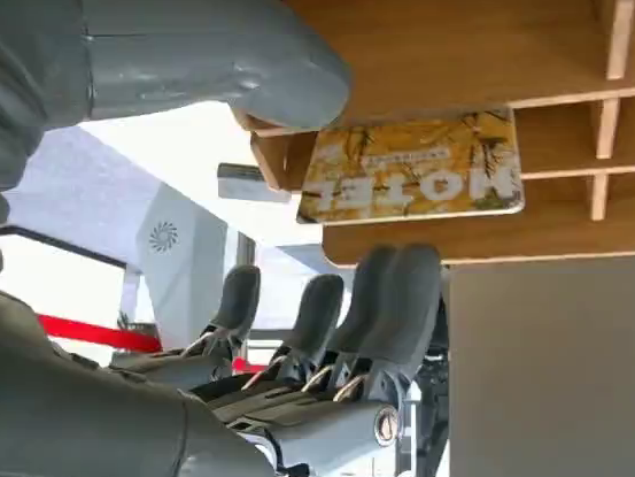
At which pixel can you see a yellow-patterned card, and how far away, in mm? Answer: (412,167), 121 millimetres
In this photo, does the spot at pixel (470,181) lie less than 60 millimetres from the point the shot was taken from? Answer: no
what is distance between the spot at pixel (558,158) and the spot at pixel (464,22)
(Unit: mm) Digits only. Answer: 47
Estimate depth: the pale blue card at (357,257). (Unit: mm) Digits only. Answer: not in this picture
